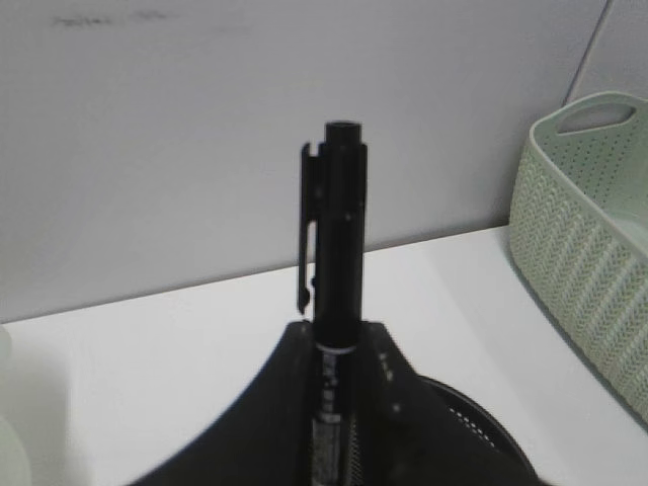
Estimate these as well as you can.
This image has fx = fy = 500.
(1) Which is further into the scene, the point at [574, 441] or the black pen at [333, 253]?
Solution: It's the point at [574, 441].
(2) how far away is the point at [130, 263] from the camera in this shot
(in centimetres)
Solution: The camera is 28.9 cm from the point at [130, 263].
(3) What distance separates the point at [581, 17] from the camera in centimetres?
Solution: Maybe 28.1 cm.
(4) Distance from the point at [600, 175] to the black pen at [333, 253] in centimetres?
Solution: About 33.0 cm.
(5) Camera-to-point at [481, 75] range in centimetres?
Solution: Its depth is about 28.4 cm.
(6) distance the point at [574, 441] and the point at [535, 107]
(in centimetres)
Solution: Looks like 19.4 cm.
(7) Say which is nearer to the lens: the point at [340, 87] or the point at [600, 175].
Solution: The point at [340, 87].
